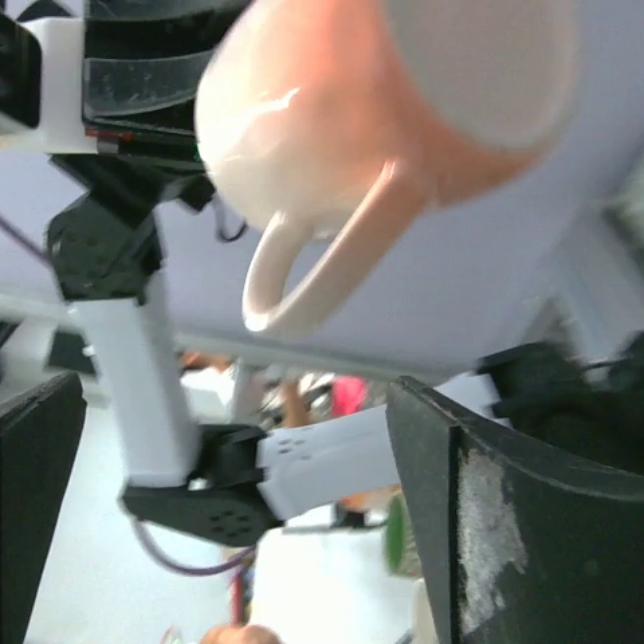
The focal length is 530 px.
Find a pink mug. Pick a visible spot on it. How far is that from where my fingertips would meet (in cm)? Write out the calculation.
Where the fingertips would meet: pixel (244, 377), depth ≈ 14.9 cm
Pink mug: pixel (350, 114), depth ≈ 12.8 cm
Ahead = object depth − fingertip depth = 12.8 − 14.9 = -2.1 cm
Right of the fingertips ≈ 2.6 cm
Down from the fingertips ≈ -6.6 cm
Distance = √(ahead² + right² + down²) = √((-2.1)² + 2.6² + (-6.6)²) = 7.4 cm
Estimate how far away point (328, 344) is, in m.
0.790
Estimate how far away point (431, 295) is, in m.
0.705
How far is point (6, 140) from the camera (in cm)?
23.9
